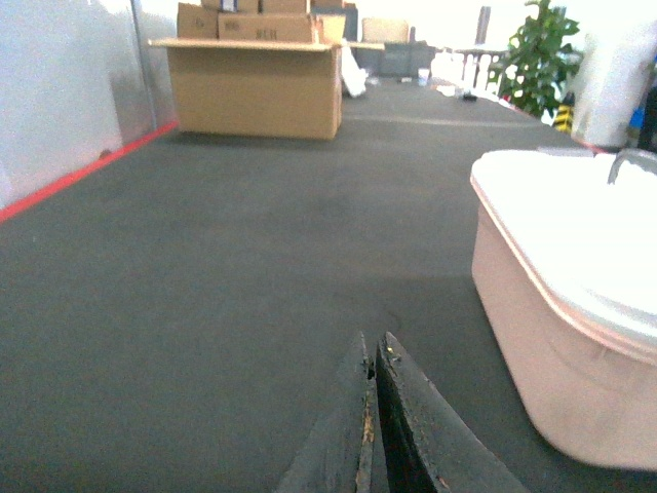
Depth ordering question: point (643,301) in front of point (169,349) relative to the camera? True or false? true
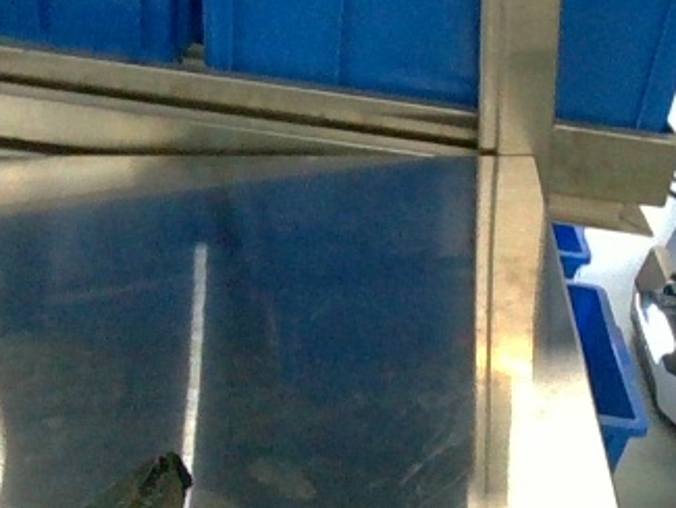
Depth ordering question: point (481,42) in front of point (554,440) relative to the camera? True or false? false
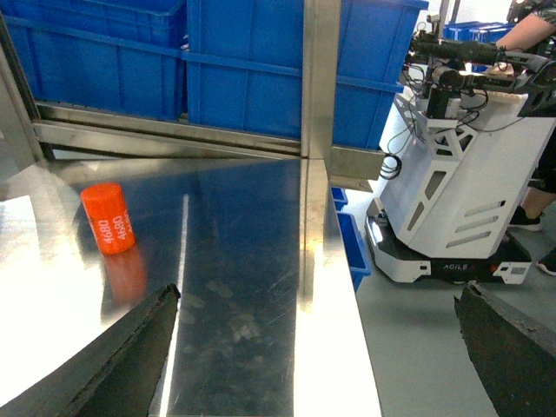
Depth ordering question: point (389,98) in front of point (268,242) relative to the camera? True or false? false
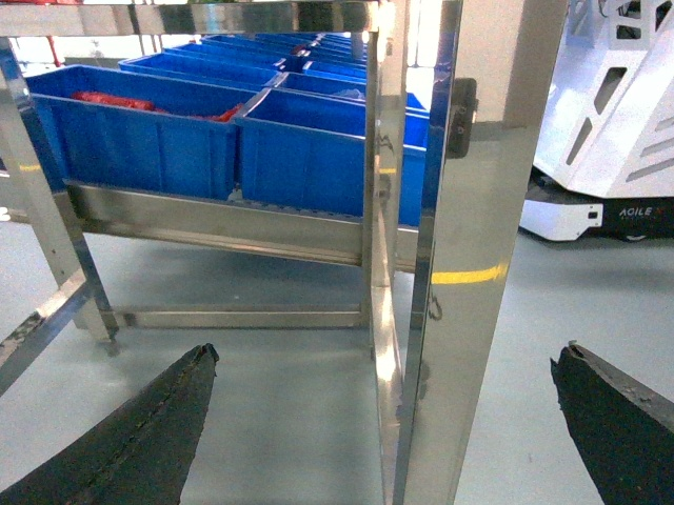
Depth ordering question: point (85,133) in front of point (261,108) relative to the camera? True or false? true
